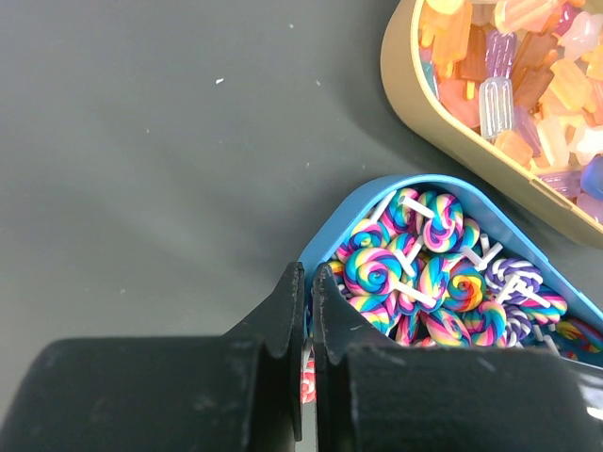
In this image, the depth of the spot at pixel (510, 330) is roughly 7.2 inches.
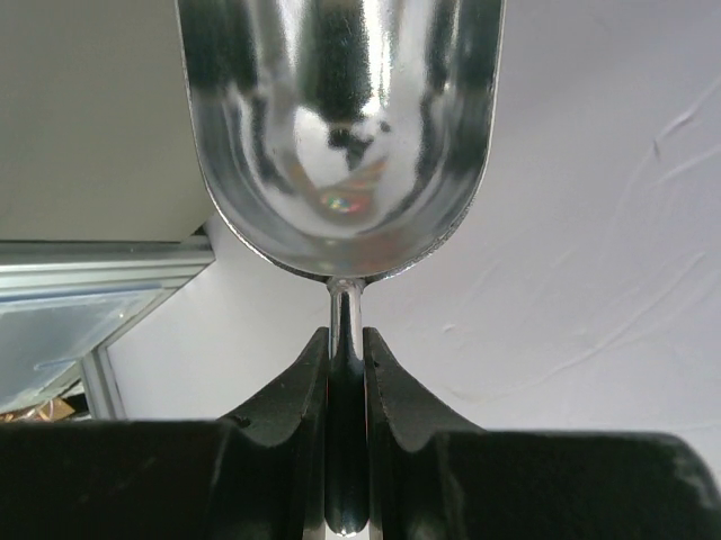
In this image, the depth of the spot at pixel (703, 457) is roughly 9.8 inches.
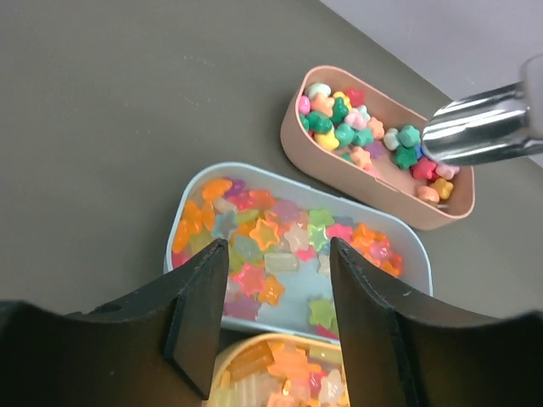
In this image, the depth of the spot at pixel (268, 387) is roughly 7.5 inches.
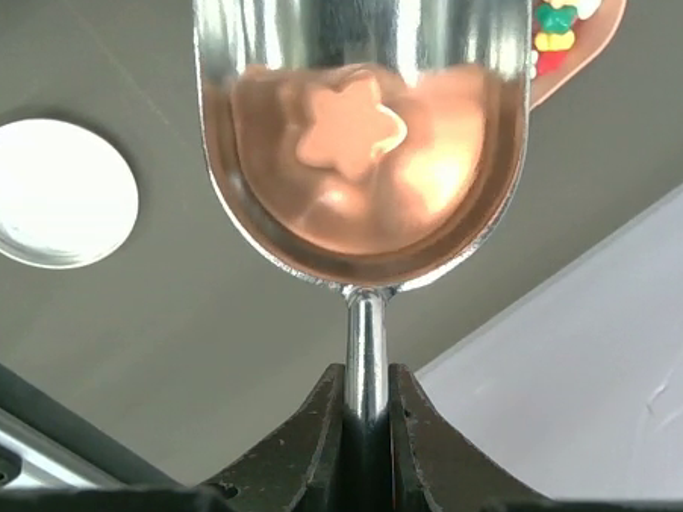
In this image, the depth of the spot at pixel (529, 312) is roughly 20.4 inches.
